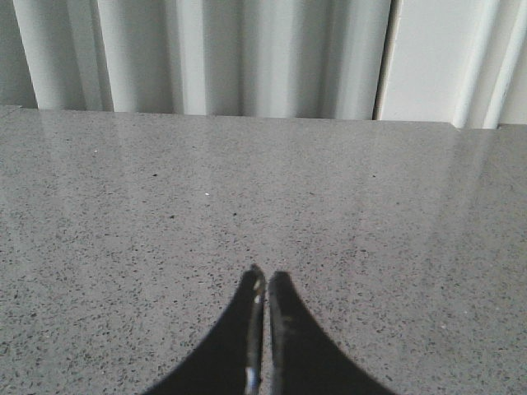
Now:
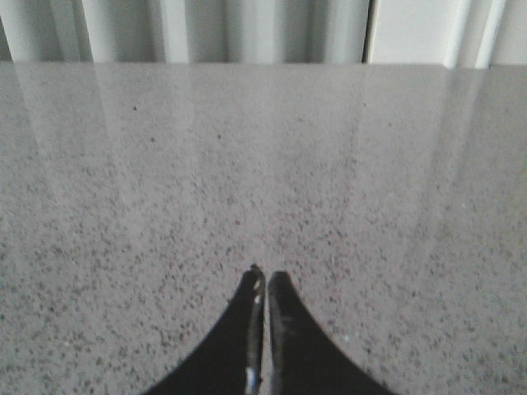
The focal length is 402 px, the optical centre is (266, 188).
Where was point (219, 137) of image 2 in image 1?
[234, 213]
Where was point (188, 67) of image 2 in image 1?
[205, 118]
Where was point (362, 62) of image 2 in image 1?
[372, 119]
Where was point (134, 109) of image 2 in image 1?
[154, 175]
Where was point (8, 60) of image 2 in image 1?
[34, 108]
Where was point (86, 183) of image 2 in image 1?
[110, 270]
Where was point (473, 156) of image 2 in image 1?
[477, 246]
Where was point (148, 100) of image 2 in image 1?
[167, 165]
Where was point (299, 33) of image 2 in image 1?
[312, 90]
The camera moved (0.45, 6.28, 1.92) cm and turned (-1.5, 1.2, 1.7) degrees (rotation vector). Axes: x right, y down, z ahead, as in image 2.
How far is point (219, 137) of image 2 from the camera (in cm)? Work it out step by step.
In image 1: (234, 213)
Lens distortion: small
With the camera's turn undone = (234, 213) rotated by (1.5, -1.2, -1.7) degrees = (226, 204)
Disparity in y = 204 − 137 = 67 px
Pixels from centre = 204 − 188 = 16 px
Depth = (focal length × move down − pixels from centre × move ahead) / disparity = (402 × 6.28 − 16 × 1.92) / 67 = (2524.56 − 30.72) / 67 = 2493.84 / 67 = 37.2 cm
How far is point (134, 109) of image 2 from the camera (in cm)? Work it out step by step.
In image 1: (154, 175)
Lens distortion: small
With the camera's turn undone = (154, 175) rotated by (1.5, -1.2, -1.7) degrees = (144, 168)
Disparity in y = 168 − 109 = 59 px
Pixels from centre = 168 − 188 = -20 px
Depth = (focal length × move down − pixels from centre × move ahead) / disparity = (402 × 6.28 − (-20) × 1.92) / 59 = (2524.56 − (-38.4)) / 59 = 2562.96 / 59 = 43.4 cm
